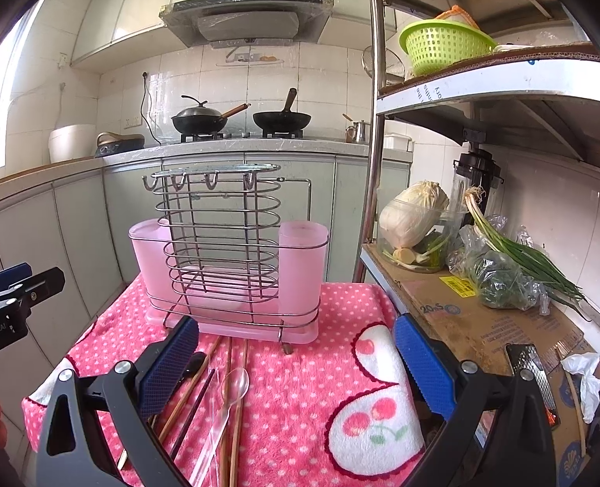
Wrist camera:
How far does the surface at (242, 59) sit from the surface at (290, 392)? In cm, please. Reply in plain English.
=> As the crow flies, the surface at (290, 392) to the surface at (242, 59) is 172.0 cm.
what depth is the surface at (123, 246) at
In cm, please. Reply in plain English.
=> The distance between the lens and the surface at (123, 246) is 103.5 cm.
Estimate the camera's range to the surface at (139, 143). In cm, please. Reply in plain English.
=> The estimated depth of the surface at (139, 143) from the camera is 101.7 cm.
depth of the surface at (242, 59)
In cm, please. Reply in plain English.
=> Seen from the camera, the surface at (242, 59) lies at a depth of 120.0 cm.
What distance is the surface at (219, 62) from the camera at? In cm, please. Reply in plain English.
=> From the viewpoint of this photo, the surface at (219, 62) is 118.5 cm away.
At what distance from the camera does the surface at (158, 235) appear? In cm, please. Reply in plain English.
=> Measured from the camera, the surface at (158, 235) is 28.2 cm away.
